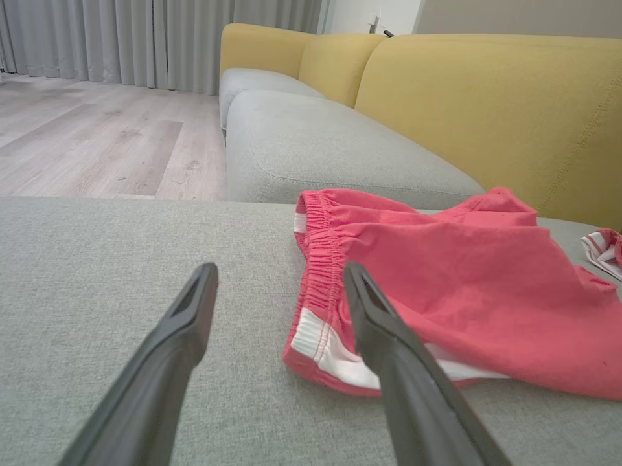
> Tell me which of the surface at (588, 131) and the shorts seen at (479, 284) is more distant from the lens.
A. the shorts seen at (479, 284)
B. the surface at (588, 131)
B. the surface at (588, 131)
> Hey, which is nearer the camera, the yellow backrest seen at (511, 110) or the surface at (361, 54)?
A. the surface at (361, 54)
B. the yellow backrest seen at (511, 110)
B. the yellow backrest seen at (511, 110)
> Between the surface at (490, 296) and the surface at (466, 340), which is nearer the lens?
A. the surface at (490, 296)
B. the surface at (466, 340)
B. the surface at (466, 340)
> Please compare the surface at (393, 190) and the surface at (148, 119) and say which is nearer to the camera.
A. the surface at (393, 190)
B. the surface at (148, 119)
A. the surface at (393, 190)
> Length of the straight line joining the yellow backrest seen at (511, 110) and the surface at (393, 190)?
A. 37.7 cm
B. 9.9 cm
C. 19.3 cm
A. 37.7 cm
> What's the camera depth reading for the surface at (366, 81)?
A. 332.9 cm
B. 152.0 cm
B. 152.0 cm
